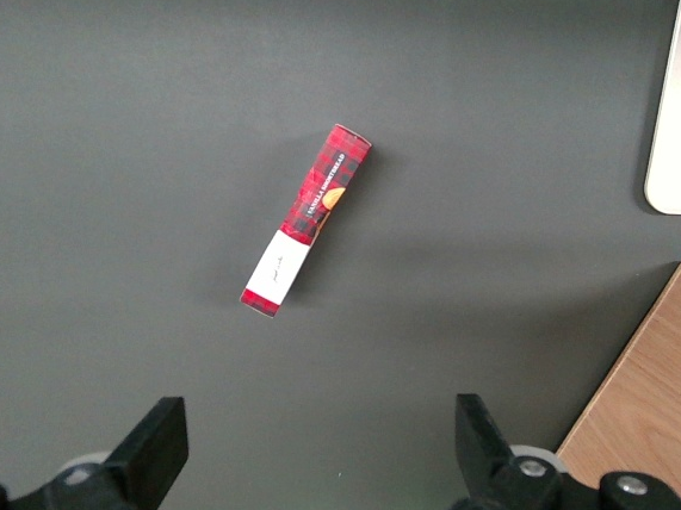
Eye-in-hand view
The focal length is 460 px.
Question: I need the actual distance from the spot at pixel (562, 50) to the spot at pixel (257, 205), not the on-screen one.
Answer: Approximately 0.386 m.

Question: I need the actual distance from the spot at pixel (262, 431) to the spot at pixel (377, 156), not the on-screen one.
Answer: Approximately 0.396 m.

Question: I need the actual distance from the spot at pixel (28, 30) to the spot at pixel (127, 371), not the on-screen one.
Answer: Approximately 0.413 m.

Question: distance camera the spot at pixel (160, 125)
Answer: Approximately 0.529 m.

Question: how far away is the spot at pixel (262, 431) from the camera in this shot
Answer: Approximately 0.630 m.

